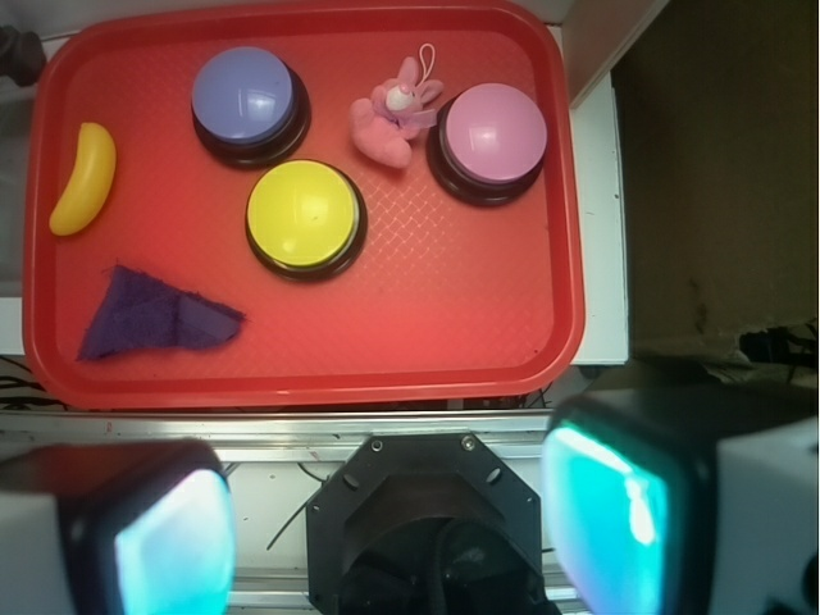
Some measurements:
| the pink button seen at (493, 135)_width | 3 in |
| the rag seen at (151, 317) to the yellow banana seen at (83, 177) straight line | 5 in |
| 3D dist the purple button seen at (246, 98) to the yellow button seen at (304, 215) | 4 in |
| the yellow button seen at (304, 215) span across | 3 in |
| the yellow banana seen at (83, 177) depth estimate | 12 in |
